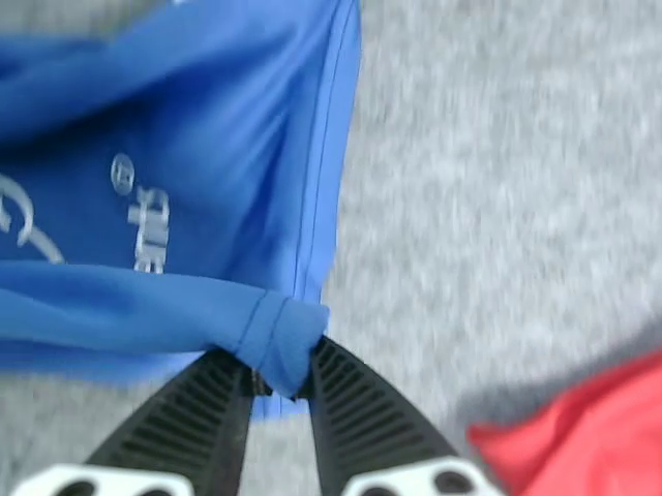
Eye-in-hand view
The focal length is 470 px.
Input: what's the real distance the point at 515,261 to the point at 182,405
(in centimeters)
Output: Approx. 16.3 centimeters.
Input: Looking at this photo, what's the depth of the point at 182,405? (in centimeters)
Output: Approx. 9.3 centimeters.
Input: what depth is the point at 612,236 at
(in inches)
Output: Approx. 8.1 inches.
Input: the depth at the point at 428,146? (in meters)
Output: Approx. 0.200 meters.
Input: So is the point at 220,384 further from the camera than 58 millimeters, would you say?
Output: Yes.
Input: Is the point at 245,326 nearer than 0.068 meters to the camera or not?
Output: No.
